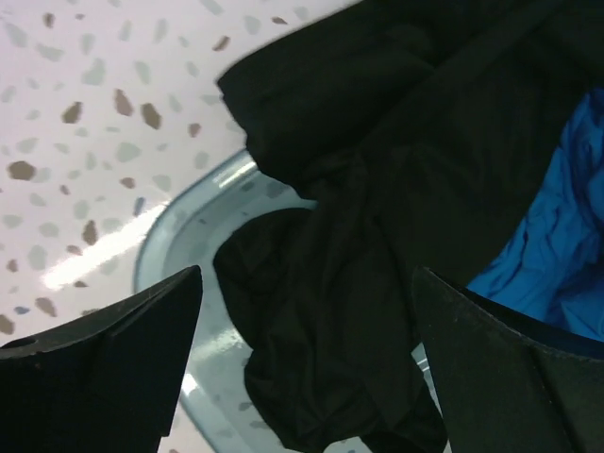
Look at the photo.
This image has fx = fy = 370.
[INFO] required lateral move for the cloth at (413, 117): Right
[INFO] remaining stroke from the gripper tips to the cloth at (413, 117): 4.4 inches
